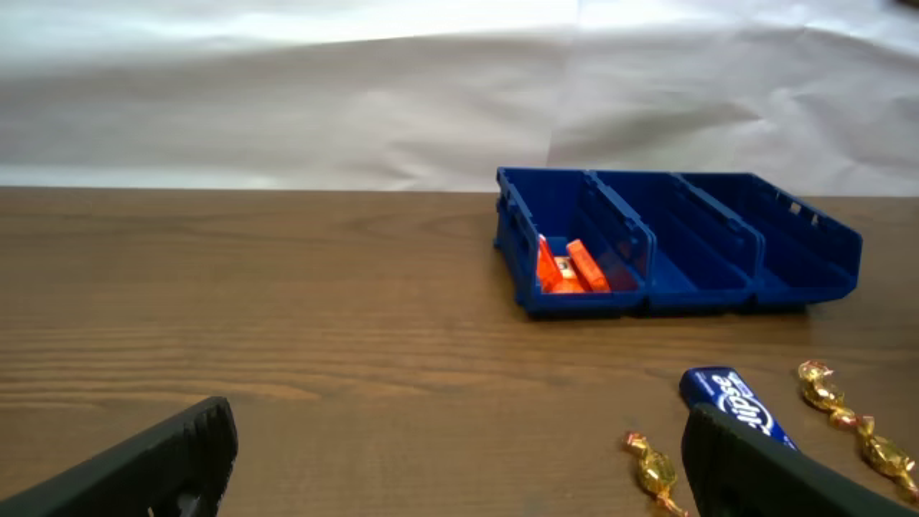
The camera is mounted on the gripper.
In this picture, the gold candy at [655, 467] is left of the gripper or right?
For the gold candy at [655, 467], it's right.

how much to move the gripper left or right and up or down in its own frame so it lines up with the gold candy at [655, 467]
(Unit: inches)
The alignment correction needed for the gold candy at [655, 467] in the gripper's own frame is 4.5 inches right and 6.3 inches down.

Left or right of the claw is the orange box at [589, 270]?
For the orange box at [589, 270], it's right.

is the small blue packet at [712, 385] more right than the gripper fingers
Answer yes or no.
Yes

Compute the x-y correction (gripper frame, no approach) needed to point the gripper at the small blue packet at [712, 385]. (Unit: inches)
It's 6.6 inches right and 5.7 inches down in the gripper's frame.

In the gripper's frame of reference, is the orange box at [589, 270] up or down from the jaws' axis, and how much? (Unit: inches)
The TCP, moving up or down in the gripper's own frame to center on the orange box at [589, 270], needs to go 4.8 inches down.

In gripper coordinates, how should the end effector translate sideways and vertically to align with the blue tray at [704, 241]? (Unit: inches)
The in-plane displacement from the gripper axis to the blue tray at [704, 241] amounts to 8.9 inches right and 4.4 inches down.

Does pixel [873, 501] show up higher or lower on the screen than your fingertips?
In the picture, pixel [873, 501] appears lower than the fingertips.

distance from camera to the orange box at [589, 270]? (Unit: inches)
About 16.5 inches.

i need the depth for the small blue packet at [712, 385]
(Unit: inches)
Roughly 12.5 inches from the viewpoint.

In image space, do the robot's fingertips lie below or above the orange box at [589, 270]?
In the image, the robot's fingertips are below the orange box at [589, 270].

